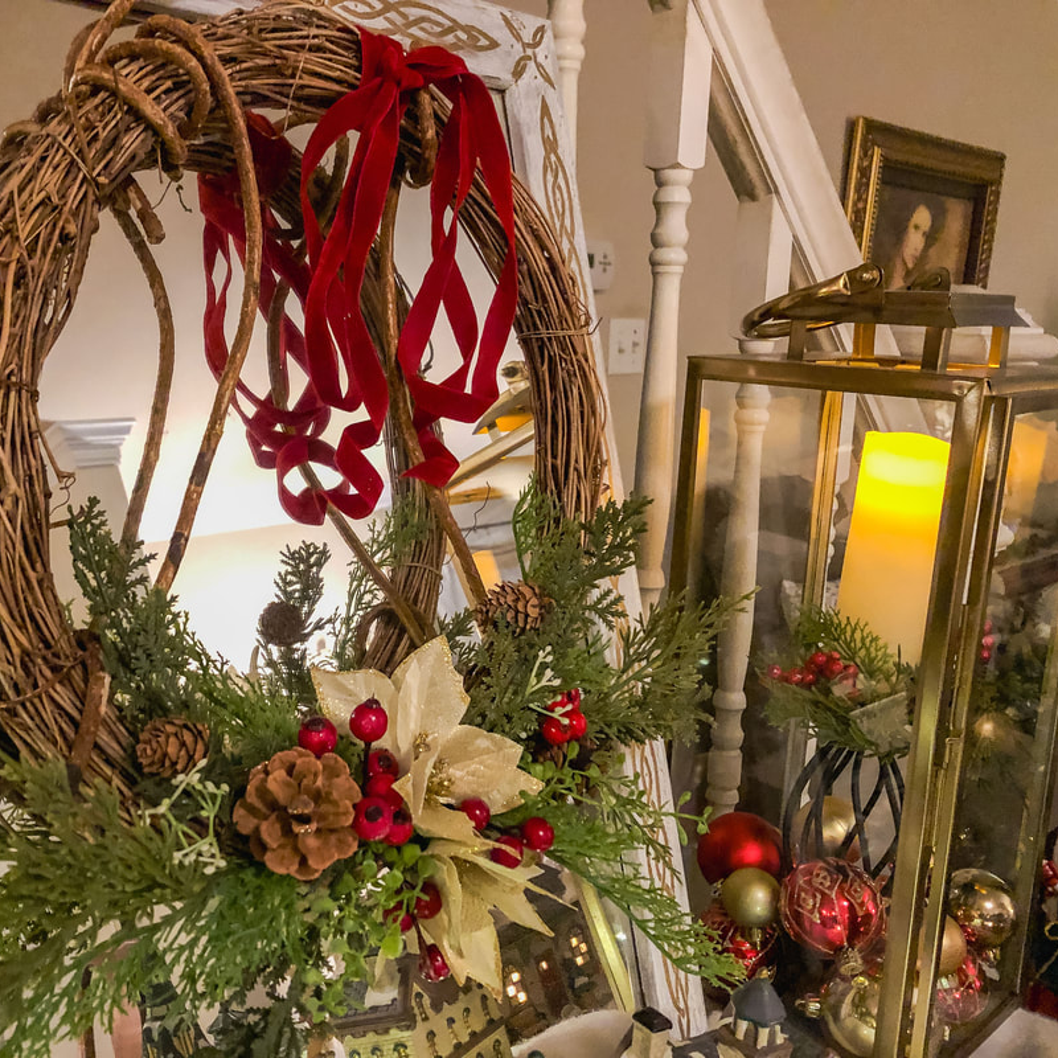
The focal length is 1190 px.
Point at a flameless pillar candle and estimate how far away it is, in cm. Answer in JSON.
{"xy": [895, 536], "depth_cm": 89.5}
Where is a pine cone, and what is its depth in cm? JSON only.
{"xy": [300, 812], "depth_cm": 57.4}
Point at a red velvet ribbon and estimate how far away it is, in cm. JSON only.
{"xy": [345, 271], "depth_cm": 64.6}
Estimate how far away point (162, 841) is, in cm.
58.0
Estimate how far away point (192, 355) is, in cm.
69.3
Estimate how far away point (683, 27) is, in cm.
97.9
